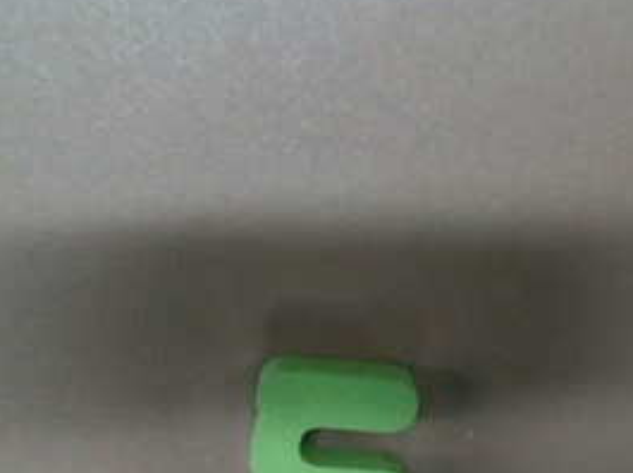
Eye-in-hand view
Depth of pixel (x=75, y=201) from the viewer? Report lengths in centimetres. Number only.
13.6
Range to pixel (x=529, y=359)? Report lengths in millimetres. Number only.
142
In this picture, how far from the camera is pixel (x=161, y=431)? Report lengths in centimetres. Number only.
14.2
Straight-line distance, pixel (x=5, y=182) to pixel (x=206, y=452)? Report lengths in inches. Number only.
1.9
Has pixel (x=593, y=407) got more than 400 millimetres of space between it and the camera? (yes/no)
No
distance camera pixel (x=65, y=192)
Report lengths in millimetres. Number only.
136
